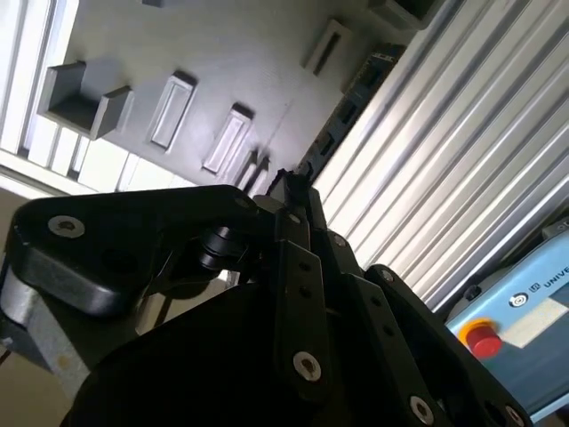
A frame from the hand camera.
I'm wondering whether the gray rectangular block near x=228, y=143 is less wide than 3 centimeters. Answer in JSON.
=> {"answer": true}
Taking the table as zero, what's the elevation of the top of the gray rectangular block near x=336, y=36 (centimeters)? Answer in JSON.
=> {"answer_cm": 2.6}
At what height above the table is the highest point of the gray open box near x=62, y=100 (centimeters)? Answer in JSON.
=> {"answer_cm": 3.8}
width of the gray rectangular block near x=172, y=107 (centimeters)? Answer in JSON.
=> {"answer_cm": 2.0}
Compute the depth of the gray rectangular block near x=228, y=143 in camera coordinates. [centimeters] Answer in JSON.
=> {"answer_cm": 27.0}
